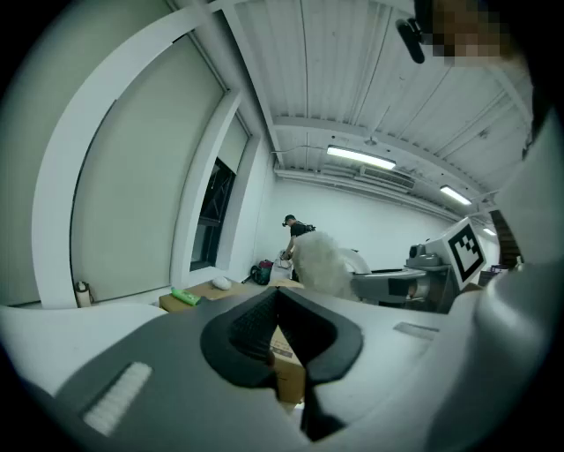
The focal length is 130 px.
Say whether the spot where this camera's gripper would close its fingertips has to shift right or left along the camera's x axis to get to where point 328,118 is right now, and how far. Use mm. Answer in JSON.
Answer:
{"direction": "right", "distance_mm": 713}

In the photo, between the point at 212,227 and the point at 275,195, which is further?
the point at 275,195

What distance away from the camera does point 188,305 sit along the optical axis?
2.261 ft

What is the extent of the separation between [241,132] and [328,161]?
1.977m

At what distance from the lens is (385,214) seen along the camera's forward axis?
3002 millimetres

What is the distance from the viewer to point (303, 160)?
292.3cm

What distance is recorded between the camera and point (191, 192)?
1.012 meters

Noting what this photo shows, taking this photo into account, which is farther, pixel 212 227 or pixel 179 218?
pixel 212 227

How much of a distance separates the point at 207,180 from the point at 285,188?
241.3cm

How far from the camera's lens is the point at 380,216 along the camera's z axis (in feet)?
9.899

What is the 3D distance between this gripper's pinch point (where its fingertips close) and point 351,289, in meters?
0.098

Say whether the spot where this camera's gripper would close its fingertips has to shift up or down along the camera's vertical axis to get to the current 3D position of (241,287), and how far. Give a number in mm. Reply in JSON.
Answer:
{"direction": "down", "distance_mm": 582}

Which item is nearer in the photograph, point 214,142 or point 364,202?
point 214,142

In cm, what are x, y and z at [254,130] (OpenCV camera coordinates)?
(-41.6, -147.9, 183.5)

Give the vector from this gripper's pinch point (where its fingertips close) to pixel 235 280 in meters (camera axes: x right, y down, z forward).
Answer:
(-0.773, 0.922, 1.995)

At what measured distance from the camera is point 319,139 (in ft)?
7.030

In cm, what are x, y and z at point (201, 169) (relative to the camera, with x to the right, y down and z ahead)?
(-69.9, -48.0, 102.5)

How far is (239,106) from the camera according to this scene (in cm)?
137.1

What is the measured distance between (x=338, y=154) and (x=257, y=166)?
135.9 cm

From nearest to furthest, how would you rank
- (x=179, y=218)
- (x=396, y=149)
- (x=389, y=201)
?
(x=179, y=218)
(x=396, y=149)
(x=389, y=201)

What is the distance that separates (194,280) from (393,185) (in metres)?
4.028

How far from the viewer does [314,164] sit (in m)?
3.004

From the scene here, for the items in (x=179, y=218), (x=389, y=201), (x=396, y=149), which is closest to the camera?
(x=179, y=218)

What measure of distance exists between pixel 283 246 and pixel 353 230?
5.937 ft

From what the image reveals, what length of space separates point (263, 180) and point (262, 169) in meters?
0.218

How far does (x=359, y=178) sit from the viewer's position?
2619 millimetres

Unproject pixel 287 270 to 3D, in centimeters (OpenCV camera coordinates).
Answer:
(15.1, 99.0, 268.2)
